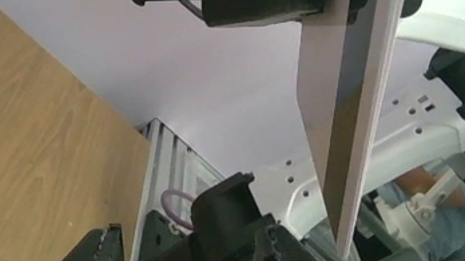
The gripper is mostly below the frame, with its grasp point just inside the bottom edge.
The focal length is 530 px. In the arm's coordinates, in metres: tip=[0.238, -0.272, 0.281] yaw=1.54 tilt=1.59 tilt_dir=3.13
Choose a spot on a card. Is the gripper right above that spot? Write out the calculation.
Card: at (373, 11)
Spot straight below the gripper: (187, 258)
Gap right in the image: about -0.015 m, after correcting for the viewing angle (in raw pixels, the point is right of the landing spot)
Gap up in the image: about -0.003 m
Image right, in the arm's axes = (cos(yaw), sin(yaw)) = (cos(1.54), sin(1.54)) = (0.031, 1.000)
Image up, in the arm's axes = (-sin(yaw), cos(yaw)) = (-1.000, 0.031)
Move = gap right * image right + gap up * image up = -0.015 * (0.031, 1.000) + (-0.003) * (-1.000, 0.031) = (0.003, -0.015) m
New position = tip + move = (0.238, -0.272) + (0.003, -0.015) = (0.241, -0.287) m
Distance to move = sqrt(0.003^2 + (-0.015)^2) = 0.015 m
Lined up (within 0.02 m)? 0.015 < 0.02, so yes
